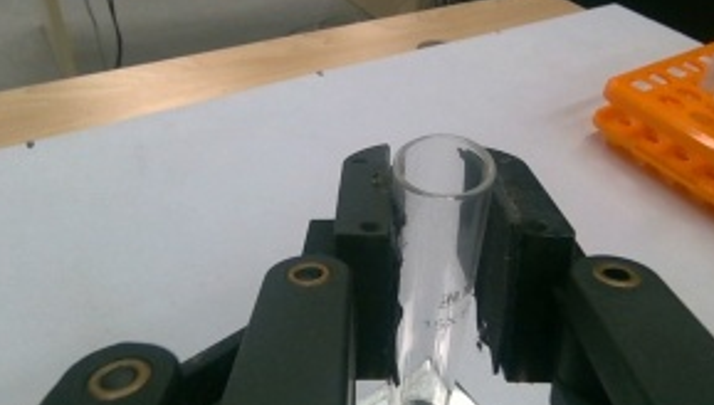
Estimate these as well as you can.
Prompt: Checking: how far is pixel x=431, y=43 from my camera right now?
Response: About 51.2 cm.

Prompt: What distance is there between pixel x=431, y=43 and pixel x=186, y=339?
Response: About 38.1 cm.

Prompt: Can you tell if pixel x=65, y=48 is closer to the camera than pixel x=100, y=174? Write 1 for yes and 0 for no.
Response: 0

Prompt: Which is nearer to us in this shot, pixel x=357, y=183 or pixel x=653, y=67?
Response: Pixel x=357, y=183.

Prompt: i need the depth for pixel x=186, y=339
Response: About 23.2 cm.

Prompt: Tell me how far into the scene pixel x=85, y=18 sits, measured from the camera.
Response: About 140.3 cm.

